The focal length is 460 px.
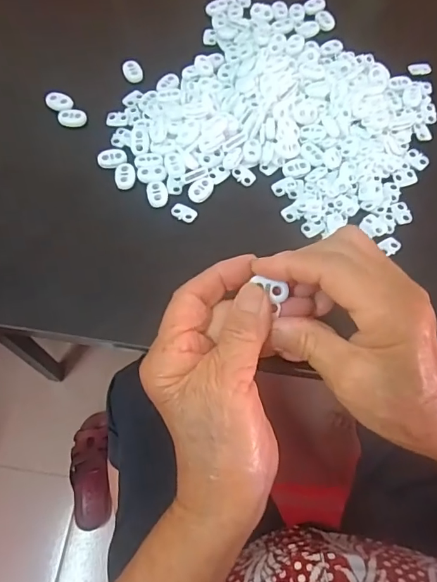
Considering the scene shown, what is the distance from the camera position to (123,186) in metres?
0.354

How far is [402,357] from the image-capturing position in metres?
0.213

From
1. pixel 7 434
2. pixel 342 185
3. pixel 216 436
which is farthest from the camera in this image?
pixel 7 434

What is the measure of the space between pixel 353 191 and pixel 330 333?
0.523 ft

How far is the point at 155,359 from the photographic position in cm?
22.8

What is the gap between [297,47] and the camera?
411 millimetres

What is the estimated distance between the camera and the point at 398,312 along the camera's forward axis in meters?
0.211

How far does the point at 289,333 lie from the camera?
24.4 cm

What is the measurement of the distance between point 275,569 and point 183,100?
36.0 centimetres

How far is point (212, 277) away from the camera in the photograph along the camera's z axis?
25.0 cm

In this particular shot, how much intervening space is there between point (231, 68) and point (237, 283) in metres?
0.243

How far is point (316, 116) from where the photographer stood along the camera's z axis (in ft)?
1.234

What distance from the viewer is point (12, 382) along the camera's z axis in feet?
3.387

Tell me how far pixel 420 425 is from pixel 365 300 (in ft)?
0.222

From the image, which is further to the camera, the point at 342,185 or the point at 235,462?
the point at 342,185

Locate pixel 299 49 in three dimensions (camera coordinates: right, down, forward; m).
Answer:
(0.071, -0.214, 0.409)

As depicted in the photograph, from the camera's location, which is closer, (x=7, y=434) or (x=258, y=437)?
(x=258, y=437)

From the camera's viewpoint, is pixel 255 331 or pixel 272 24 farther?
pixel 272 24

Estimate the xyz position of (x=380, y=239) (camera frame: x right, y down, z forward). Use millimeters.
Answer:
(120, -38, 341)

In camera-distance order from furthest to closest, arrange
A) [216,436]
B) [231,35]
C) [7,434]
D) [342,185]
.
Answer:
[7,434] → [231,35] → [342,185] → [216,436]

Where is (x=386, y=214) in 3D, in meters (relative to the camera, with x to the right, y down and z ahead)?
(0.127, -0.058, 0.349)

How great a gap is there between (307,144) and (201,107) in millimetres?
91

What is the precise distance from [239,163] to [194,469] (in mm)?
236
